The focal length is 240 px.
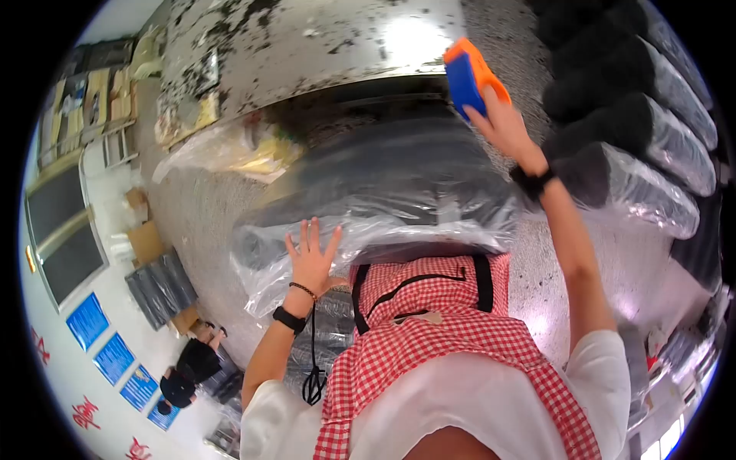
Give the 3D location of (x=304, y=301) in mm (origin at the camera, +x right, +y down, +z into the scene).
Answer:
(-133, 115, 397)

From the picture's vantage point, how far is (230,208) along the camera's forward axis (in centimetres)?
157.7

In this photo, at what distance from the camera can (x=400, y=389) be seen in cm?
18.5

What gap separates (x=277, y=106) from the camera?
1148 millimetres

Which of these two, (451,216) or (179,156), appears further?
(179,156)

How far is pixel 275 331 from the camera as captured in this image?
35.4cm

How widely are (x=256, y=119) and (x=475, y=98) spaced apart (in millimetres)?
834

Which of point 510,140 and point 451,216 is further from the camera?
point 451,216

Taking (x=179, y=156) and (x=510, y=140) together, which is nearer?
(x=510, y=140)

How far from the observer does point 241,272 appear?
0.554m

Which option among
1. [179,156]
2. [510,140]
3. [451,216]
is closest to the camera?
[510,140]

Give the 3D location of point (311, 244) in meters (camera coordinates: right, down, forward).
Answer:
(-0.133, 0.014, 0.451)

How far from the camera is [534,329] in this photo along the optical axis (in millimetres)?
1579

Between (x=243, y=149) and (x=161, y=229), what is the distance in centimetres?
243.8

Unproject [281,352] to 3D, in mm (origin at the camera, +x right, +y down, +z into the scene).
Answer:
(-164, 193, 340)

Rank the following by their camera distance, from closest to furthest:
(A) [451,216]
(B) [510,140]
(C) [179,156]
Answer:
(B) [510,140], (A) [451,216], (C) [179,156]

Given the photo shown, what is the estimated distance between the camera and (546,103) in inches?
33.72

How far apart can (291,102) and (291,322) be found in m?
1.237

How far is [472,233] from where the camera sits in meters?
0.433

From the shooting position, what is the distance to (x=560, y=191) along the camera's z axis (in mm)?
262

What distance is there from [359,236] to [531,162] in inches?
13.66

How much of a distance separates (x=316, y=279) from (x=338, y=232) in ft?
0.332

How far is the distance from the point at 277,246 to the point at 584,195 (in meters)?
0.833
